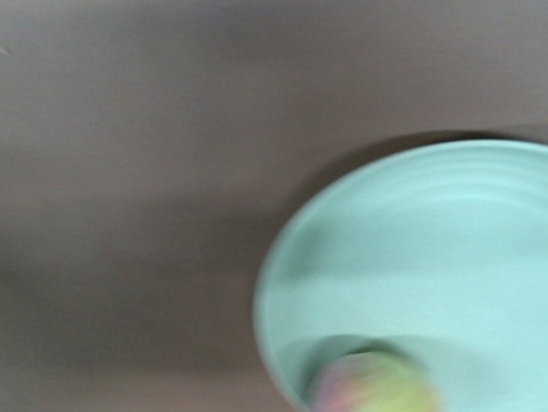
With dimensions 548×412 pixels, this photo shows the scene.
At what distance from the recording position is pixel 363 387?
246 millimetres

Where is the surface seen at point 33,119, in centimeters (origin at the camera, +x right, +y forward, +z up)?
(-13.1, 28.7, 4.7)

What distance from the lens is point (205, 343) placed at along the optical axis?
335 mm

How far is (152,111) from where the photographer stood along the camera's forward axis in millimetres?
268

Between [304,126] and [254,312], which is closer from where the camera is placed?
[304,126]

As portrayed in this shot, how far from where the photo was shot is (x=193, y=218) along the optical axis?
11.45 inches

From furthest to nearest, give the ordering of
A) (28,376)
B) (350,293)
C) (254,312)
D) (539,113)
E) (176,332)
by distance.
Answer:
1. (28,376)
2. (176,332)
3. (254,312)
4. (350,293)
5. (539,113)

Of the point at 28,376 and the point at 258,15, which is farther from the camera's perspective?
the point at 28,376

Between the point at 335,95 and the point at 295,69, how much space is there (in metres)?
0.022

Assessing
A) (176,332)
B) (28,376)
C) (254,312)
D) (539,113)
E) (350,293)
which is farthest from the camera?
(28,376)

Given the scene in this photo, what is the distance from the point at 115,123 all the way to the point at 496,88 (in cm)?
19.3

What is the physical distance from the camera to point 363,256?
0.267 meters

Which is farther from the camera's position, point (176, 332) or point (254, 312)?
point (176, 332)

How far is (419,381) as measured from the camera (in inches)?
9.83

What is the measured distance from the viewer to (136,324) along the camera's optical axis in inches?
13.43

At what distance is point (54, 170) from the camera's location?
299 millimetres

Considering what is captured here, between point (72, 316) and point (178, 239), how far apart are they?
114mm

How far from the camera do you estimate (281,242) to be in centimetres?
26.2

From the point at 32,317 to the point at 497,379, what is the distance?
0.319 meters

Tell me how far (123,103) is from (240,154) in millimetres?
66

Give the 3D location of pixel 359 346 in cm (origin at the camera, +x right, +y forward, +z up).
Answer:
(5.3, 29.5, -8.6)

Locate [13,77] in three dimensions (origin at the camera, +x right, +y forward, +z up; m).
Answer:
(-0.137, 0.278, 0.067)

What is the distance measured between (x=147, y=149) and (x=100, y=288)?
112 mm
